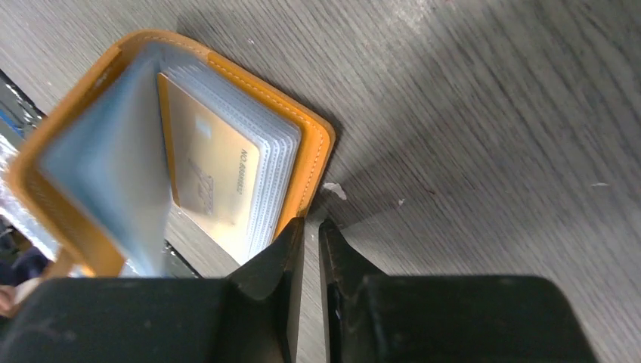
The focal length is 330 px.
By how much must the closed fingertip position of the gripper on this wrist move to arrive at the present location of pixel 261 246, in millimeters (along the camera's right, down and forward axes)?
(-23, 10, 3)

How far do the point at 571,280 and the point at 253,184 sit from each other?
0.110m

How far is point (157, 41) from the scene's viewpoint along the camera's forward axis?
0.394ft

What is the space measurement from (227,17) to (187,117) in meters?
0.038

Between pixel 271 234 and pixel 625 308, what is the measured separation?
4.91 inches

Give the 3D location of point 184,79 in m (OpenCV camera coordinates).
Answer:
(-0.047, -0.038, 0.116)

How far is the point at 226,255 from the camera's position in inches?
8.81

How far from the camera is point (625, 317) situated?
0.101 meters

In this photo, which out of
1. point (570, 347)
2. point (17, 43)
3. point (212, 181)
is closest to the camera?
point (570, 347)

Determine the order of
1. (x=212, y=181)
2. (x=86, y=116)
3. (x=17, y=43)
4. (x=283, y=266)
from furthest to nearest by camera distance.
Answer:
(x=17, y=43) → (x=212, y=181) → (x=86, y=116) → (x=283, y=266)

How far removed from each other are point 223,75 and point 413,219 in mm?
87

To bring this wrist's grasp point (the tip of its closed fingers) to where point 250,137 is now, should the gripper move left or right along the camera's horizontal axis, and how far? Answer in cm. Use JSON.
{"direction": "left", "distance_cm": 1.9}

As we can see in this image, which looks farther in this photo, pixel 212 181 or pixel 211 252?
pixel 211 252

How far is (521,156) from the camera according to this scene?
0.088 meters

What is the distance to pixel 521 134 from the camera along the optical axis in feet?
0.278

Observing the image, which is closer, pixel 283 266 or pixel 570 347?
pixel 570 347

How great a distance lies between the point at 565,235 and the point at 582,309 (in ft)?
0.107

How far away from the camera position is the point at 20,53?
0.201 meters

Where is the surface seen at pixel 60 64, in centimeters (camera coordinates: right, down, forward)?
(-14.6, -6.9, 18.5)

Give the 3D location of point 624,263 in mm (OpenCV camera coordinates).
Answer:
(87, 22, 91)

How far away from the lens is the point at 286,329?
0.081m

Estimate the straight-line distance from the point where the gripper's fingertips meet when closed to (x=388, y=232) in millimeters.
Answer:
37

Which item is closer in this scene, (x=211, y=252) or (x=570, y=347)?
(x=570, y=347)

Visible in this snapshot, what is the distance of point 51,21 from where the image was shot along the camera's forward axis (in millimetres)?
164

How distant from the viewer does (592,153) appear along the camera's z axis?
3.11 inches

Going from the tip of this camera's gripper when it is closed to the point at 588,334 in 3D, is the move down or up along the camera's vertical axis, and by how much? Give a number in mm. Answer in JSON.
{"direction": "down", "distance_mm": 33}

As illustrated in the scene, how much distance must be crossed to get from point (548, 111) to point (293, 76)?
74 millimetres
